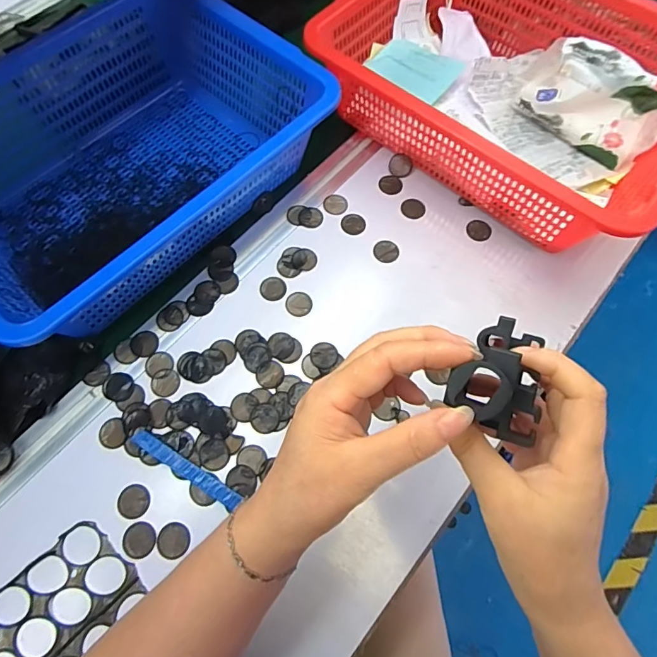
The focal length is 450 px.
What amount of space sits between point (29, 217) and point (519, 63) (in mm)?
629

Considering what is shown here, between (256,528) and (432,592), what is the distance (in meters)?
0.37

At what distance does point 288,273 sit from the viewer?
1.603 feet

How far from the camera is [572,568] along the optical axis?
23.6cm

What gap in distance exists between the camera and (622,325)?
1242mm

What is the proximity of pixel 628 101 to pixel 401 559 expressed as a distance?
518mm

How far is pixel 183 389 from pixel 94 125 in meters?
0.36

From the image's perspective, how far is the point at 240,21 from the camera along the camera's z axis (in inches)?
18.32

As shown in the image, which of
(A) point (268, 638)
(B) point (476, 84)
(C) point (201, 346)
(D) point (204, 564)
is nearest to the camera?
(D) point (204, 564)

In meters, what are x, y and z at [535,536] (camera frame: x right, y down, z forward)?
(0.101, 0.101, 0.237)

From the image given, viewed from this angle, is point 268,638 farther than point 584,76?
No

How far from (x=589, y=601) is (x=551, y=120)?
1.605ft

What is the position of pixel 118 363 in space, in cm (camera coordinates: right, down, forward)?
(-20.8, 3.4, 43.8)

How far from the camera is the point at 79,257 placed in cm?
48.5

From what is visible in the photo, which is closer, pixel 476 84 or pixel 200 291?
pixel 200 291

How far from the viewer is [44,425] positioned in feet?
1.34

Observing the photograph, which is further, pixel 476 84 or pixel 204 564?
pixel 476 84

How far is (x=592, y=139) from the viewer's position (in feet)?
1.70

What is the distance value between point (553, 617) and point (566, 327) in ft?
1.01

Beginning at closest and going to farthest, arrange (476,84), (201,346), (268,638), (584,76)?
(268,638) → (201,346) → (584,76) → (476,84)

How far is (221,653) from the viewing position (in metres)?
0.28

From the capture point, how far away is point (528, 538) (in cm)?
23.9

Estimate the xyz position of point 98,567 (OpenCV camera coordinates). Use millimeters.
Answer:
(-192, 198, 378)
